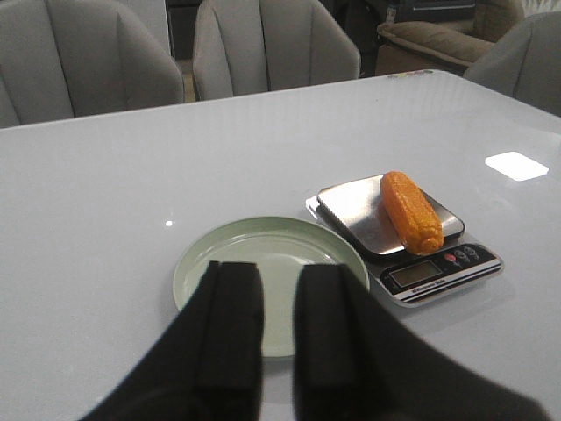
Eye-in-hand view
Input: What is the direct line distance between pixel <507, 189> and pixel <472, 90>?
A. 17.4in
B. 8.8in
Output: A. 17.4in
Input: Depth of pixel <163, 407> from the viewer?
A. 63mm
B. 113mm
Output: A. 63mm
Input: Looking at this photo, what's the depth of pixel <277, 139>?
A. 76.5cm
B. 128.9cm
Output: A. 76.5cm
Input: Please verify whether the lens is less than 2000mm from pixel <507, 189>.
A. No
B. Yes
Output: B. Yes
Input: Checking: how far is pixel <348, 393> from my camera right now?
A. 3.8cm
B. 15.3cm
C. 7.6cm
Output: C. 7.6cm
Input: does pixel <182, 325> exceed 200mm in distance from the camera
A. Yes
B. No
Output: B. No
